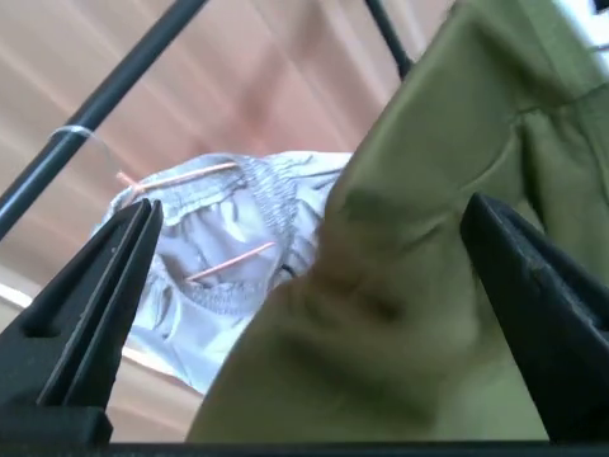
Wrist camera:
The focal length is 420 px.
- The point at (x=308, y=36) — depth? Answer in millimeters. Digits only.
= 732
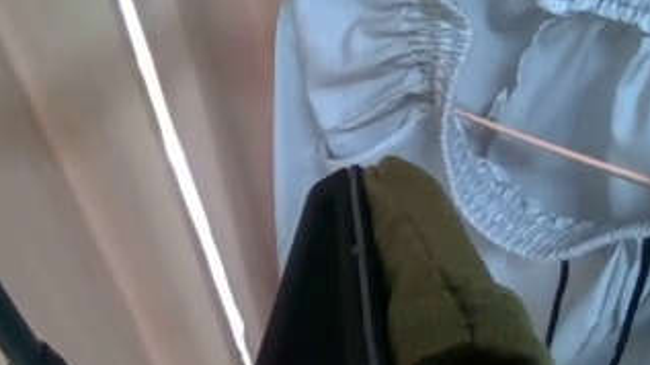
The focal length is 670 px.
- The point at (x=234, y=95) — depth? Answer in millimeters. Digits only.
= 620
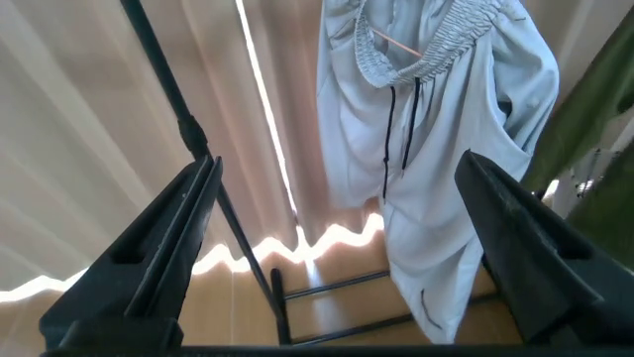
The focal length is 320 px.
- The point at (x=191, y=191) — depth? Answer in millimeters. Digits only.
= 118
